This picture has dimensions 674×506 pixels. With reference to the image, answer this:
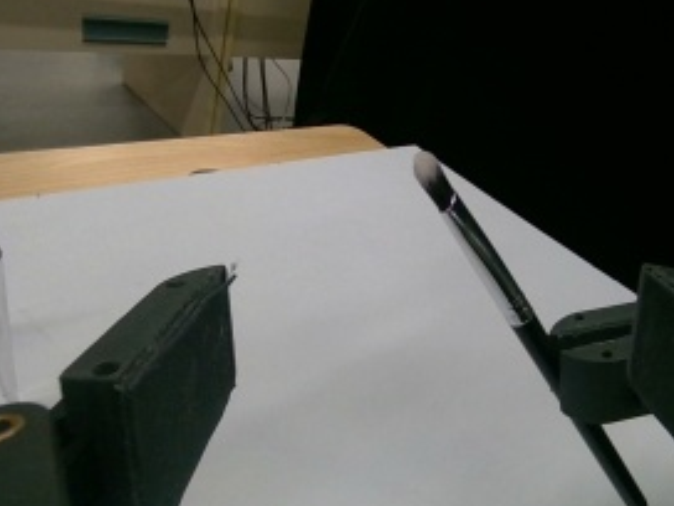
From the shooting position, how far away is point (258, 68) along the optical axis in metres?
1.806

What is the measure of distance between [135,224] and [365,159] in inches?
10.28

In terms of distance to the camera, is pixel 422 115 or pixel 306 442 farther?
pixel 422 115

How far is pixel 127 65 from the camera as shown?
1.994m

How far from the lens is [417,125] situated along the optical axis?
1.539m

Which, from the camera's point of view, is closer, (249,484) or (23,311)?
(249,484)

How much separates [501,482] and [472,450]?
2.2 centimetres

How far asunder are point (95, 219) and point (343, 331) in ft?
0.597

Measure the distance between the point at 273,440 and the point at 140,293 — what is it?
0.123m

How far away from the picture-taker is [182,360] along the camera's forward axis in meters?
0.079

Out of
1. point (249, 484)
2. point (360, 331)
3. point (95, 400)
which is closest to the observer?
point (95, 400)

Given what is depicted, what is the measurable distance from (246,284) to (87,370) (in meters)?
0.293

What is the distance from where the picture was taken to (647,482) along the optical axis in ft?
0.973

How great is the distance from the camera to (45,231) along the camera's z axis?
348 mm

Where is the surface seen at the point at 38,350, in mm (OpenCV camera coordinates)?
(-147, 49, 276)

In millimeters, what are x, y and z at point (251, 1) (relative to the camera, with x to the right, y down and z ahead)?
(-241, -719, 1571)

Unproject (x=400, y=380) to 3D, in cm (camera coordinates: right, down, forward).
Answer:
(3.8, 7.6, 31.9)

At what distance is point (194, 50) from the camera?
1.553 m

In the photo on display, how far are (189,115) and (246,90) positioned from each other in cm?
20.4

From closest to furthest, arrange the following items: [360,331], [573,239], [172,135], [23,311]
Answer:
[23,311]
[360,331]
[573,239]
[172,135]

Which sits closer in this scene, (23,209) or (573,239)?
(23,209)

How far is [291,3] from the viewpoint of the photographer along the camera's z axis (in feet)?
5.444

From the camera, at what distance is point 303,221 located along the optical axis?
434mm
